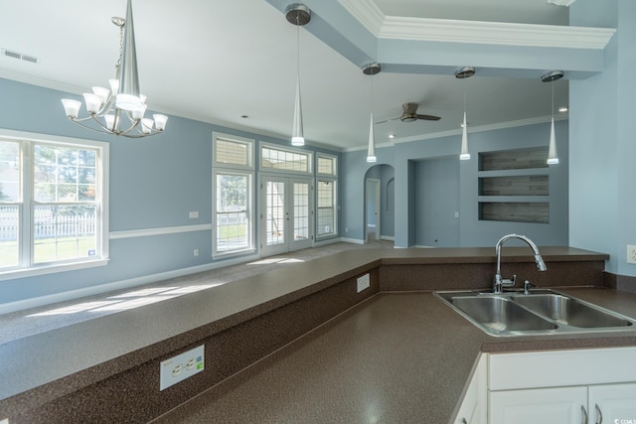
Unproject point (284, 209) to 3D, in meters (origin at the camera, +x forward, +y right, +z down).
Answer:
(7.00, -0.80, -0.07)

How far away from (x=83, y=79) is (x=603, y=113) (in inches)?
206

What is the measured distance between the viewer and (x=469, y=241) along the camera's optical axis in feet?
19.6

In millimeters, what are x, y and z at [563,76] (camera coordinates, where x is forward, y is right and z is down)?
(2102, 1784, -980)

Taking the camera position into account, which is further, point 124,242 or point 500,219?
point 500,219

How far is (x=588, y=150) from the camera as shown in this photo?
2.08 meters

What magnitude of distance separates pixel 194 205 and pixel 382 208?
6.08 meters

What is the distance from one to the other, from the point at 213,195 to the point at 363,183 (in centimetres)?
433

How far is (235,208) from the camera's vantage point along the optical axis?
235 inches

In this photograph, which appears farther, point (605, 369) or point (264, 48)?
point (264, 48)

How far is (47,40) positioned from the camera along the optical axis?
2695 millimetres

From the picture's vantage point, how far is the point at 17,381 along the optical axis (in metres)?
0.57

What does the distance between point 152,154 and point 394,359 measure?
15.7ft

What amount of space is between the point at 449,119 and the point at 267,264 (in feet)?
14.5

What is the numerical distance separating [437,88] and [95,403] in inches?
171

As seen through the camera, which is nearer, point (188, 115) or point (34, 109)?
point (34, 109)

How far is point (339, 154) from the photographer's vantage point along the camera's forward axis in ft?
28.0

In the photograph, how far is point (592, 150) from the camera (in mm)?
2051

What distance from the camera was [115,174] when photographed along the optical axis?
4.18m

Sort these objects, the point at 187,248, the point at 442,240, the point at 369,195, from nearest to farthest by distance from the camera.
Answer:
the point at 187,248
the point at 442,240
the point at 369,195

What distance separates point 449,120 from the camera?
534 centimetres

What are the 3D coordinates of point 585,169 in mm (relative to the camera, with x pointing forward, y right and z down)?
(2107, 1948, -311)

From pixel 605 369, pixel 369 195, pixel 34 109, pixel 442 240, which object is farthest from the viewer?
pixel 369 195
